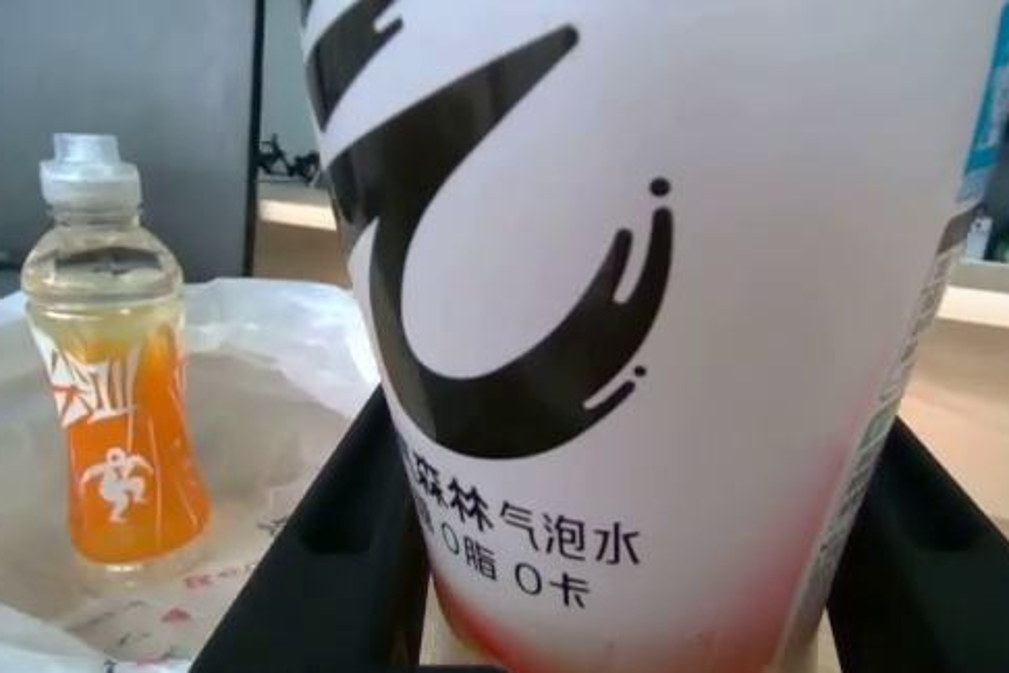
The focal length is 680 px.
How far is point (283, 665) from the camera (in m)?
0.065
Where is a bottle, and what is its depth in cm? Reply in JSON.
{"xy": [100, 277], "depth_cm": 31.9}
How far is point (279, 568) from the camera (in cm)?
7.6
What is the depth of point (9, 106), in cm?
63.8
